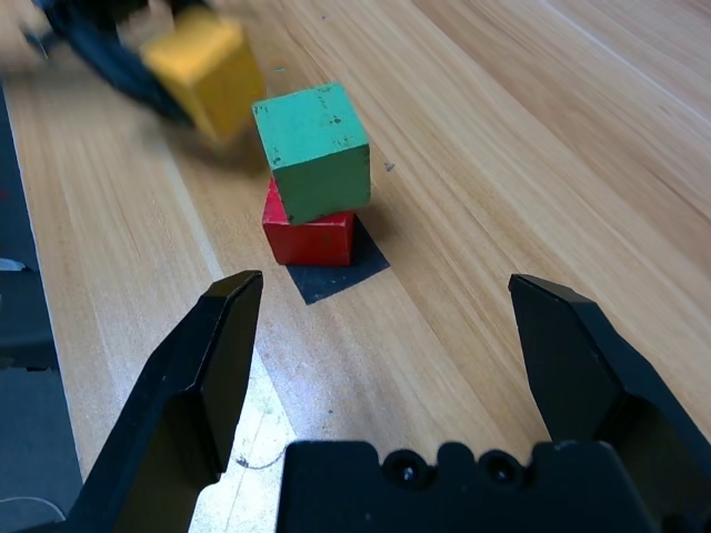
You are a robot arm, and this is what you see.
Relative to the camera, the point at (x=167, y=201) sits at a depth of 0.263 m.
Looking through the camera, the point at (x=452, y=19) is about 0.331 m away.
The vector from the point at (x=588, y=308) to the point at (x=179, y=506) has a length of 0.093 m.
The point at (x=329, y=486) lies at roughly 0.058 m from the camera.
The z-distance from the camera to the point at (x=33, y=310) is 0.379 m.
